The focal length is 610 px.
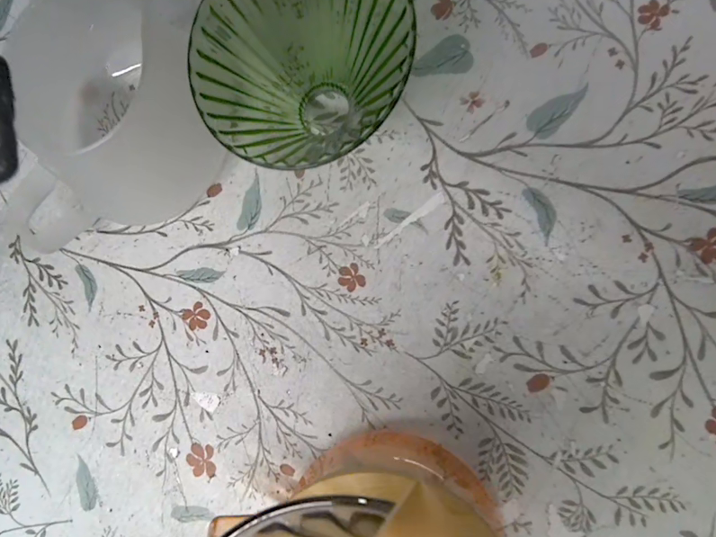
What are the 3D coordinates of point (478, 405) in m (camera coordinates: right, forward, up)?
(0.057, 0.304, -0.064)

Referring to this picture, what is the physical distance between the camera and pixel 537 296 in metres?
0.308

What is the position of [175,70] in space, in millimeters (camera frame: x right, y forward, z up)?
(-83, 268, 82)

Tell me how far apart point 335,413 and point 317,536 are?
5.98 inches

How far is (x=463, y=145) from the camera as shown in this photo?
12.68 inches

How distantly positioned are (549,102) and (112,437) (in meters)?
0.284

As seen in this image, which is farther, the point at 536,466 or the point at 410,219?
the point at 410,219

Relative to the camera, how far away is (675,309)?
30.0 cm

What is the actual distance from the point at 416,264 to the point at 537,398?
0.275 ft

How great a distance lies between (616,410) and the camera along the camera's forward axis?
296 millimetres

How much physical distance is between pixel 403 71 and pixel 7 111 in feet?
0.542

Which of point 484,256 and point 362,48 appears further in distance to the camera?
point 484,256

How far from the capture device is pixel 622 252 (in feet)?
1.004

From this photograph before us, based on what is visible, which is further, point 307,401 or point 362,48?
point 307,401

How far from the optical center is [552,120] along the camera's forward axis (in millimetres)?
318

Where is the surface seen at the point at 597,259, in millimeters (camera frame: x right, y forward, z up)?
(110, 307, 2)

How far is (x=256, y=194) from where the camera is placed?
0.333 metres

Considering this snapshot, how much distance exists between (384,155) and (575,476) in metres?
0.174

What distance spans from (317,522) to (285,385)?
162 millimetres

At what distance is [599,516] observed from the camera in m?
0.291

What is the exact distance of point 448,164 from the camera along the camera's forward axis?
322mm
